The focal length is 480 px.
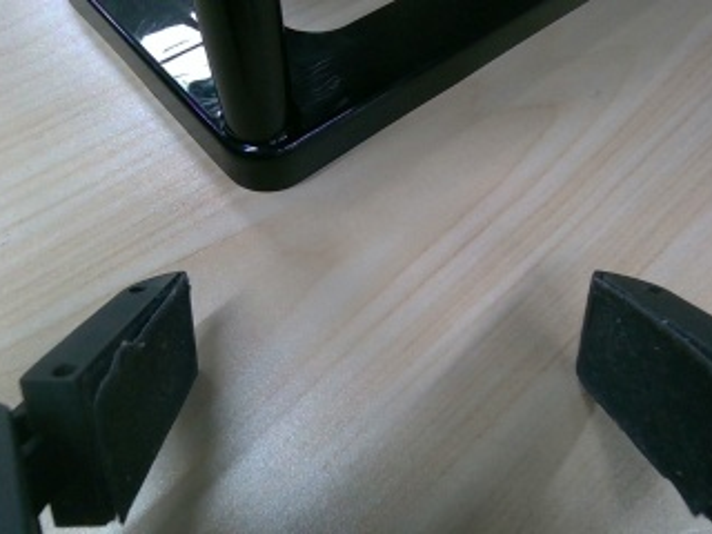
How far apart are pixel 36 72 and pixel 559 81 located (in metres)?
0.155

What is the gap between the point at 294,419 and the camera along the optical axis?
9.7 cm

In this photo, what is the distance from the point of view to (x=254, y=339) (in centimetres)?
10.4

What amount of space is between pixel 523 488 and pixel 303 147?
87 millimetres

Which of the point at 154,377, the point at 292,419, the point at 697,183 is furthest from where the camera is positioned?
the point at 697,183

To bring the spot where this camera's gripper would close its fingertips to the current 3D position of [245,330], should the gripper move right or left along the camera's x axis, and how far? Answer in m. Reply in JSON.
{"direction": "left", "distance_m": 0.030}

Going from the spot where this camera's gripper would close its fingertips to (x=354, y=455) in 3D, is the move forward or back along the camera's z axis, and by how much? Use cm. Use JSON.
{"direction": "back", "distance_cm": 2.0}

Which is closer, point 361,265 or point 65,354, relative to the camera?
point 65,354

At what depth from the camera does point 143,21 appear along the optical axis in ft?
0.436

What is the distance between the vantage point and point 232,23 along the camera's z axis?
0.091 metres

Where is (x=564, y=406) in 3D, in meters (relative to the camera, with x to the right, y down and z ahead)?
(0.042, 0.028, 0.100)

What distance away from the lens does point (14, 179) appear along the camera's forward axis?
121mm

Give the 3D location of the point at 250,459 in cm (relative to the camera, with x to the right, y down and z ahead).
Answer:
(-2.1, 3.7, 9.3)

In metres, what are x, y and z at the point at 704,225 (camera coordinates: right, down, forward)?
(0.086, -0.010, 0.122)

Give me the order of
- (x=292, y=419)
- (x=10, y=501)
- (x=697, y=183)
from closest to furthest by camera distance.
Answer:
(x=10, y=501) → (x=292, y=419) → (x=697, y=183)

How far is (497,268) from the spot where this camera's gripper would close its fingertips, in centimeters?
2.8

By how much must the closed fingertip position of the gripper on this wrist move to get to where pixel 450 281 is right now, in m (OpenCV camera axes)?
(0.016, -0.004, -0.002)

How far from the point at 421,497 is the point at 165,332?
56mm

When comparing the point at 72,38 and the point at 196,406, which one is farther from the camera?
the point at 72,38

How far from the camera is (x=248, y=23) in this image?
9.1cm

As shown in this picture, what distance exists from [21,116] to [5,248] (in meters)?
0.043

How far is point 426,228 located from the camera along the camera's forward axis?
0.119m

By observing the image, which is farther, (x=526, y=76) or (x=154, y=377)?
(x=526, y=76)

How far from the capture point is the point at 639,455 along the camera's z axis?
3.78 inches

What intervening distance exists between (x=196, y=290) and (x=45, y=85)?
0.276 feet

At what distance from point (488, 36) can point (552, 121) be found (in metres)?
0.031

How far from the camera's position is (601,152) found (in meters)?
0.132
